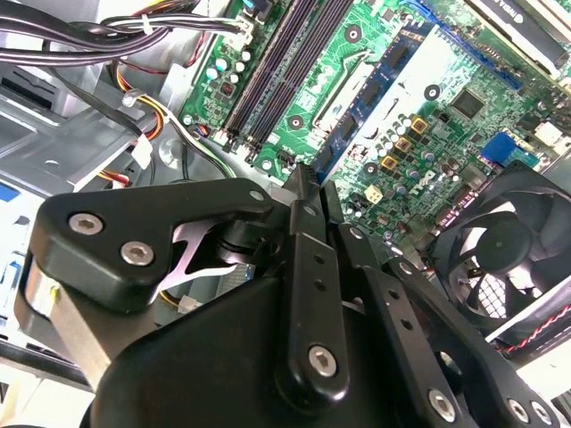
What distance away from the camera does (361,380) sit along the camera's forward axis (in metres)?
0.072

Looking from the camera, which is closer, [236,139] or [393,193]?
[236,139]

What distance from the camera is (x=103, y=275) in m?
0.066

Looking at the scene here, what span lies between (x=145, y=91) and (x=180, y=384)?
10.77 inches

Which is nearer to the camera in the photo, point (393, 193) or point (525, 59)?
point (525, 59)

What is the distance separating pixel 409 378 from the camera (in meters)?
0.068

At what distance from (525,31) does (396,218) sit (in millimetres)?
174

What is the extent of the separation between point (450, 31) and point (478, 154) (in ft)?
0.345

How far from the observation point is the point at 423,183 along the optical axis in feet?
0.999

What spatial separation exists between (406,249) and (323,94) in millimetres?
159

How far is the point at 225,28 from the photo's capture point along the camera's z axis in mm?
213

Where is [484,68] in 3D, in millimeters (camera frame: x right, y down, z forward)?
(146, -106, 256)

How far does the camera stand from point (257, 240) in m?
0.114

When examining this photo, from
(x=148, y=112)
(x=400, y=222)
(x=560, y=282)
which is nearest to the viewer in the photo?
(x=560, y=282)

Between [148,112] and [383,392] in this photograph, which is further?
[148,112]

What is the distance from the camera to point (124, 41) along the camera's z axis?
0.199 meters

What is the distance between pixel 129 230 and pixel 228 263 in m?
0.039

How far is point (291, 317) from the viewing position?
0.070 meters

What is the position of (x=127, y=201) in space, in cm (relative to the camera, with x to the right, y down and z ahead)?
(-3.8, -0.3, 8.4)

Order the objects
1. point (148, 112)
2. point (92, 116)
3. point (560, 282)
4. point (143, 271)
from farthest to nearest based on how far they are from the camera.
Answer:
point (148, 112), point (92, 116), point (560, 282), point (143, 271)

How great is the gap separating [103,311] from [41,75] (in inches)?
8.62

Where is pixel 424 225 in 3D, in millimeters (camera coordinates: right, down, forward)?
(129, 12, 325)

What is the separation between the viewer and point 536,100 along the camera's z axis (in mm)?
268
